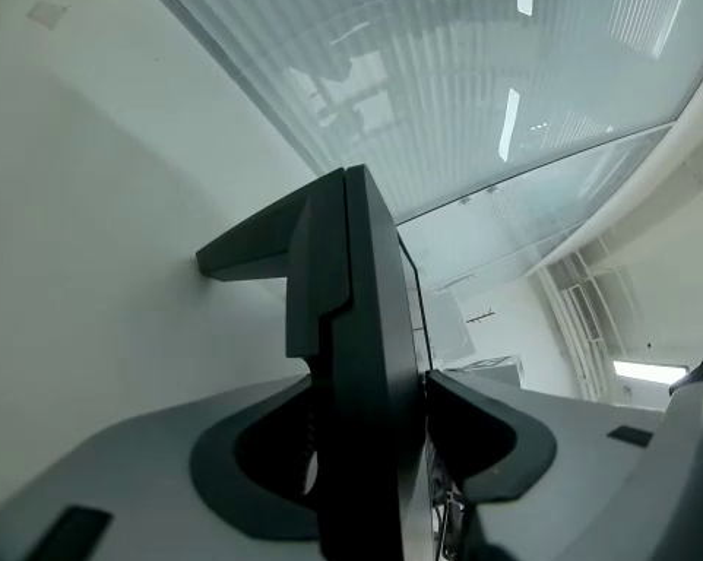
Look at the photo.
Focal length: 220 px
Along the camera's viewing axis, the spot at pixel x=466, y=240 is 90.6 centimeters out.
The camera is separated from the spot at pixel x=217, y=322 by 14.6 centimeters.
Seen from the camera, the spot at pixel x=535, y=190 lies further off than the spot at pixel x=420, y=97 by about 32.4 centimeters.
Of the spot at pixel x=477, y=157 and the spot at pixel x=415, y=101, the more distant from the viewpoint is the spot at pixel x=477, y=157.
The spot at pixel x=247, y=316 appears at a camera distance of 17.5 centimeters.
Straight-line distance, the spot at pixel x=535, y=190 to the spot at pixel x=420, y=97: 65.9 centimeters.
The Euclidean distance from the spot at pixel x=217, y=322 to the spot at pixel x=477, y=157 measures 61.9 centimeters.
